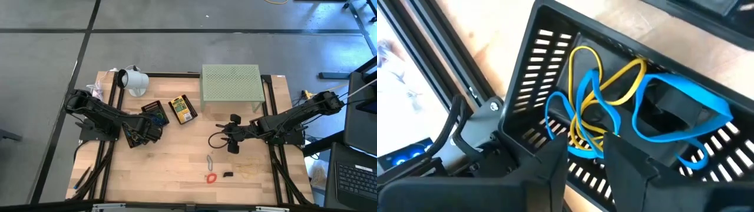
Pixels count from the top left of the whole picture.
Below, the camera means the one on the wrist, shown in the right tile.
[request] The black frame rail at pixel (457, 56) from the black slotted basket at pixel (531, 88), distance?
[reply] ~0.115 meters
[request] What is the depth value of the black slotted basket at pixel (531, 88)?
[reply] ~0.161 meters
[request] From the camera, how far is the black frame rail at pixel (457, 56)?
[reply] ~0.213 meters
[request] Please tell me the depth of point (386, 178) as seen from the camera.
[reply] ~0.128 meters
